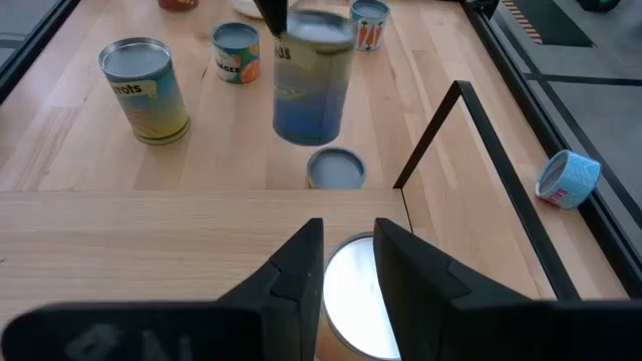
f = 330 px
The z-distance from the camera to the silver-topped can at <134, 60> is 33cm.
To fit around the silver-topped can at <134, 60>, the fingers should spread 6cm.
